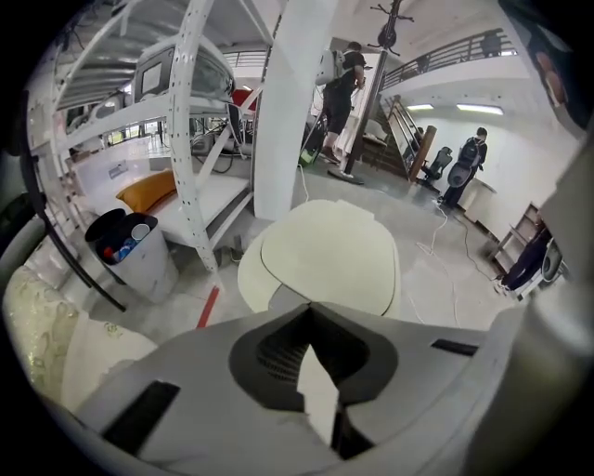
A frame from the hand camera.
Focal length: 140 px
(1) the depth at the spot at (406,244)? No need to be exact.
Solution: 0.91 metres
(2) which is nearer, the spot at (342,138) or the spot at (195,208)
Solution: The spot at (195,208)
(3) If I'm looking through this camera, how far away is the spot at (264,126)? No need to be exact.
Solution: 0.51 metres
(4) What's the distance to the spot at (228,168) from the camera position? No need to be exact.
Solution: 0.76 metres
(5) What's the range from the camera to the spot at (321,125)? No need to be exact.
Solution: 0.74 metres
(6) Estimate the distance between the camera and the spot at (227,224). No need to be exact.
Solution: 0.55 metres
